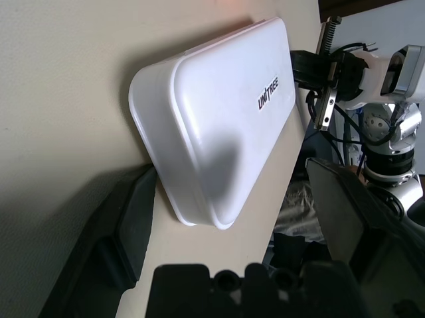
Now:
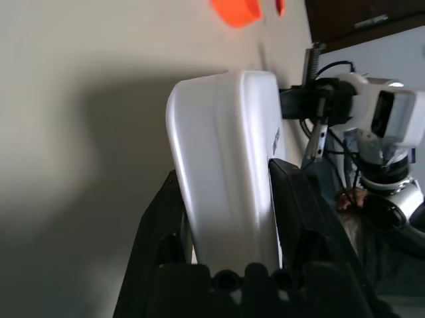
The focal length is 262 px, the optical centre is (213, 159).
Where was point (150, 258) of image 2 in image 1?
on the gripper
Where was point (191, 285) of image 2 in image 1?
on the gripper
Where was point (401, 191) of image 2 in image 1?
[402, 184]
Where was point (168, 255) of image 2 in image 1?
on the gripper
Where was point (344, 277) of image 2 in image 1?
on the gripper
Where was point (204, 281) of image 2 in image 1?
on the gripper
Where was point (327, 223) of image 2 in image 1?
on the gripper
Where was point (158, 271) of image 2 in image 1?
on the gripper
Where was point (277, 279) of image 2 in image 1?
on the gripper
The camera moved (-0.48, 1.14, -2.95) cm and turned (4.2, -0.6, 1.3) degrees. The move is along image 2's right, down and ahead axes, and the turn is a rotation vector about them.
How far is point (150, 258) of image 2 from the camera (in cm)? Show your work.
In image 1: it moves with the camera, so can't triangulate
Depth by eye ~ 7.4 cm
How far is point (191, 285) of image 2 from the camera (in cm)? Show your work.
In image 1: it moves with the camera, so can't triangulate
Depth by eye ~ 6.2 cm
